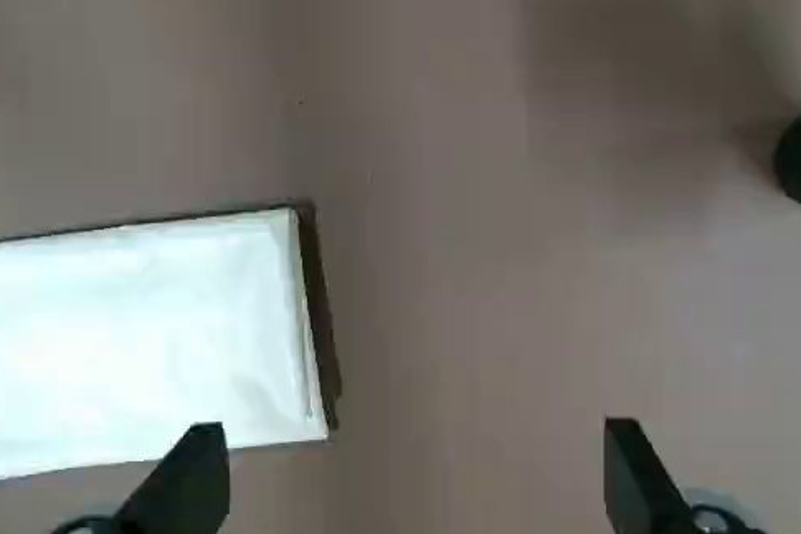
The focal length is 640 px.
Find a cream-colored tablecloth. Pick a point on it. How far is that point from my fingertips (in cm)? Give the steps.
Where the fingertips would meet: pixel (421, 423), depth ~ 15.6 cm
Cream-colored tablecloth: pixel (116, 338), depth ~ 64.4 cm
Ahead = object depth - fingertip depth = 64.4 - 15.6 = 48.8 cm
Right of the fingertips ~ -33.6 cm
Down from the fingertips ~ 8.6 cm
Straight-line distance = sqrt(ahead**2 + right**2 + down**2) = sqrt(48.8**2 + (-33.6)**2 + 8.6**2) = 59.9 cm
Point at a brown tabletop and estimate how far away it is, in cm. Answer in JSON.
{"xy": [554, 131], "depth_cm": 62.5}
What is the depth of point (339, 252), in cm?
63.8
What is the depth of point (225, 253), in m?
0.633
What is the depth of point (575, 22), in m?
0.613
